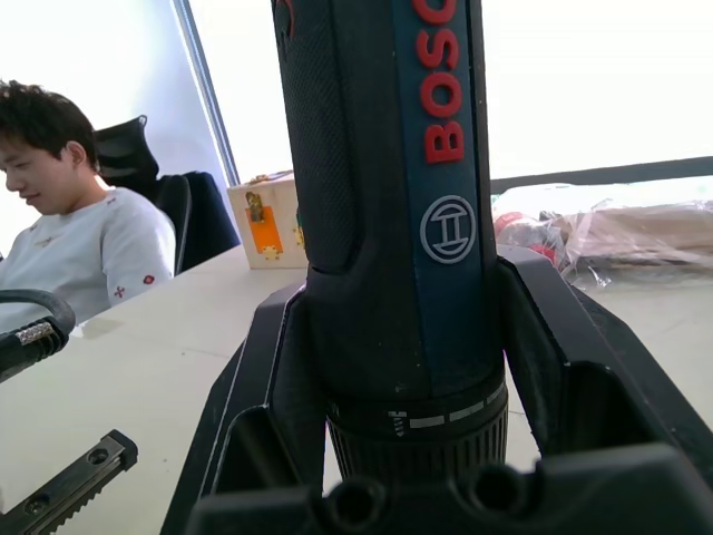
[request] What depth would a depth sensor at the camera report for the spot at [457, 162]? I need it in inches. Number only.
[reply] 2.7
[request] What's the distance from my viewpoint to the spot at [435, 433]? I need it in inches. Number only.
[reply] 3.1
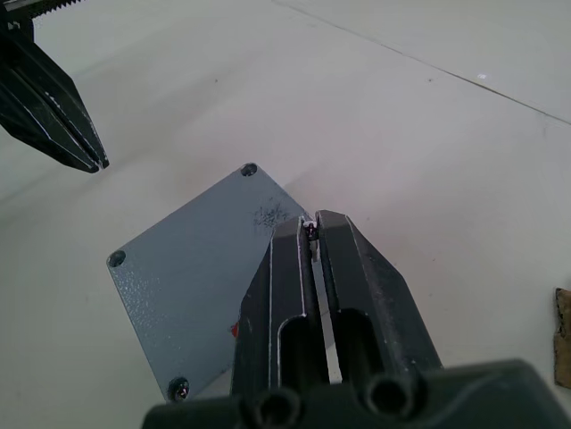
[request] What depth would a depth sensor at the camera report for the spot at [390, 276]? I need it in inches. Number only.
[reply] 2.8
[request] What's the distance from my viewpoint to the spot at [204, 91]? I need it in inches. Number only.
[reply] 11.9
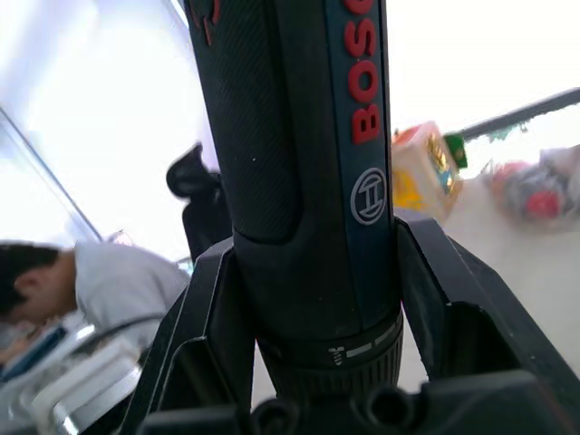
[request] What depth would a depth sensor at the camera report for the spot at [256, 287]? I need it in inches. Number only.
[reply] 3.1
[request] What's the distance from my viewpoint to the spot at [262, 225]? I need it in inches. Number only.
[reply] 2.7
